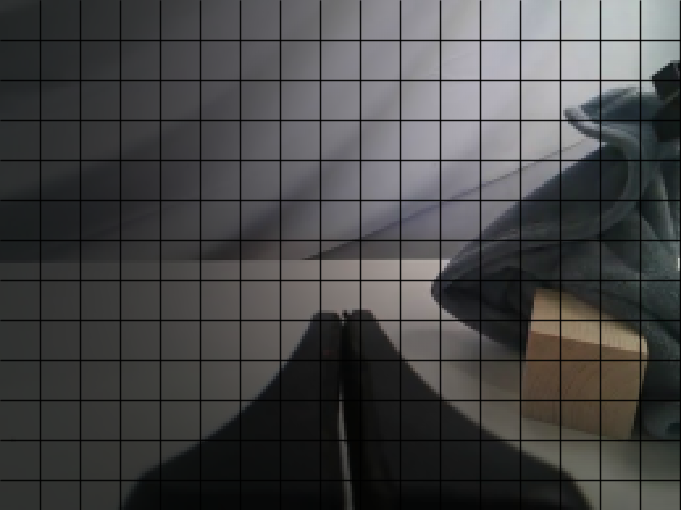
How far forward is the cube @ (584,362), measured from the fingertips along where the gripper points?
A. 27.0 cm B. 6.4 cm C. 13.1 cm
C.

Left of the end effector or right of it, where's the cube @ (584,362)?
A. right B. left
A.

